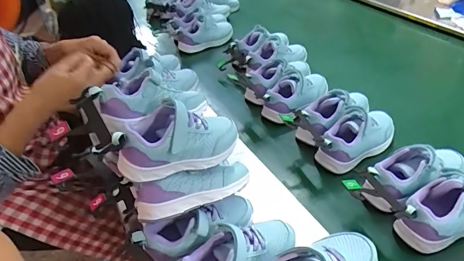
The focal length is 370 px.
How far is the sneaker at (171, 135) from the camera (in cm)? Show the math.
Edge pixels: (118, 159), (238, 132)
Real span across the view: about 14.9 cm
Span in the image = sqrt((238 - 118)^2 + (159 - 132)^2) = 123 px
Depth = focal length * real span / span in the image = 370 * 14.9 / 123 = 44.8 cm
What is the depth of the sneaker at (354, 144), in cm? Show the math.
Edge pixels: (383, 111), (328, 170)
Real span across the view: about 14.3 cm
Span in the image = sqrt((383 - 328)^2 + (170 - 111)^2) = 81 px
Depth = focal length * real span / span in the image = 370 * 14.3 / 81 = 65.3 cm
